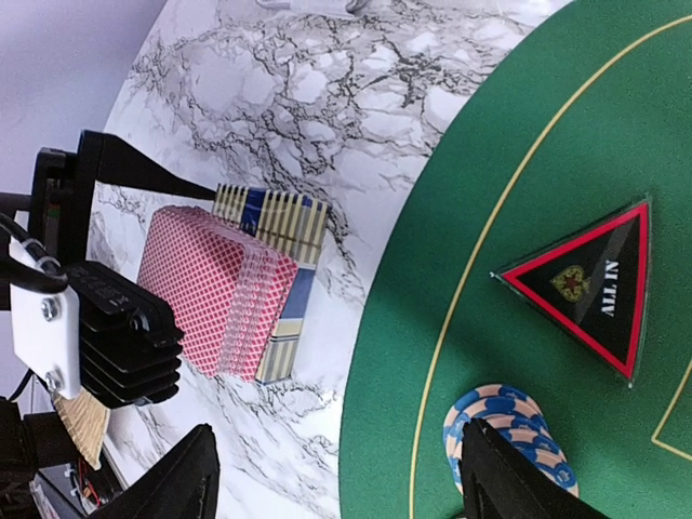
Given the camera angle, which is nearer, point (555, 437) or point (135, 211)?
point (555, 437)

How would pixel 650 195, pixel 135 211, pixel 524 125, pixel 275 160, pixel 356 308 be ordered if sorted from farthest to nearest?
pixel 135 211 → pixel 275 160 → pixel 356 308 → pixel 524 125 → pixel 650 195

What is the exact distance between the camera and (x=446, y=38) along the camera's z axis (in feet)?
0.512

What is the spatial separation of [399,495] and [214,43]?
1.069 feet

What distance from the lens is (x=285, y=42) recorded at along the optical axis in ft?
0.695

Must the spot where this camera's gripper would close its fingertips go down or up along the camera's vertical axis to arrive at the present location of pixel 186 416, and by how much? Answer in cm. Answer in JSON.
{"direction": "down", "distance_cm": 5.6}

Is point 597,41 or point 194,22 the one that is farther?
point 194,22

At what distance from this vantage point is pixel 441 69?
6.15 inches

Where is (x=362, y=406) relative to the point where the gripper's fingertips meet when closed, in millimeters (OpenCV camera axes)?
(10, 14, 63)

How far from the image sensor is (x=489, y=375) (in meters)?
0.131

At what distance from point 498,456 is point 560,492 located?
0.059 feet

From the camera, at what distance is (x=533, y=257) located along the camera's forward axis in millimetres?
118

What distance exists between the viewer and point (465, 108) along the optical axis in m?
0.147

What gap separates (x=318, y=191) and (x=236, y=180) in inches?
2.48

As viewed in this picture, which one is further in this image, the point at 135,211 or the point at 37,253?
the point at 135,211

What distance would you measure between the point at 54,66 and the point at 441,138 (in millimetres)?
430

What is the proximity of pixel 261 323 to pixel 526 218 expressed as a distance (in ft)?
0.389

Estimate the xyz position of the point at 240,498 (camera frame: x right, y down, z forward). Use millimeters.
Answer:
(-60, 149, 191)

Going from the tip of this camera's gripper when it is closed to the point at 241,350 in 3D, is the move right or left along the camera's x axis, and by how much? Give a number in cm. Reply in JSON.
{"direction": "left", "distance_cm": 4.4}

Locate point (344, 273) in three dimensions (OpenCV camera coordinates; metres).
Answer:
(0.003, 0.007, 0.171)

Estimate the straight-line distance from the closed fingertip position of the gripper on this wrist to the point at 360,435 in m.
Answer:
0.068

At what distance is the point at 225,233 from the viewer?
0.171 m

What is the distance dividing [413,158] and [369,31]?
0.084 metres

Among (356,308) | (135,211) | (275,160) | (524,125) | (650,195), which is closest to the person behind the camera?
(650,195)

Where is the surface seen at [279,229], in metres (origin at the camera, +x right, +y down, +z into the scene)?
(-0.026, -0.012, 0.168)

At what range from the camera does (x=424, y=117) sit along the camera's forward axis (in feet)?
0.520

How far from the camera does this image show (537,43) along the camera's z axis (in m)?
0.131
